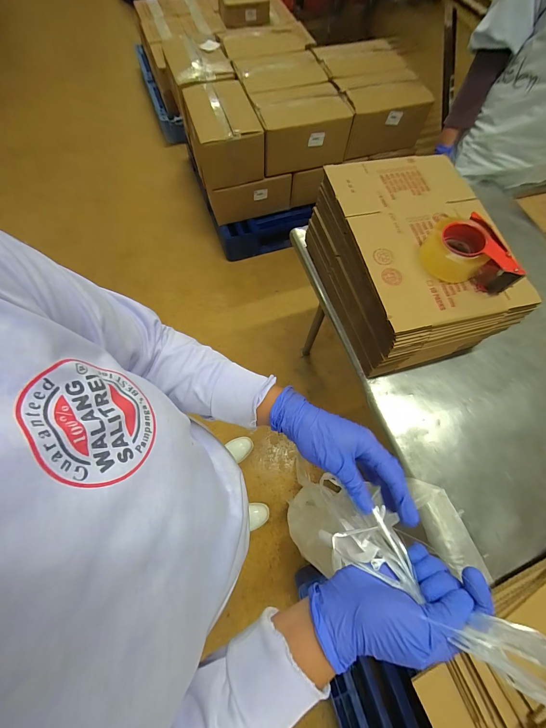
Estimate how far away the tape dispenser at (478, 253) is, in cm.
54.1
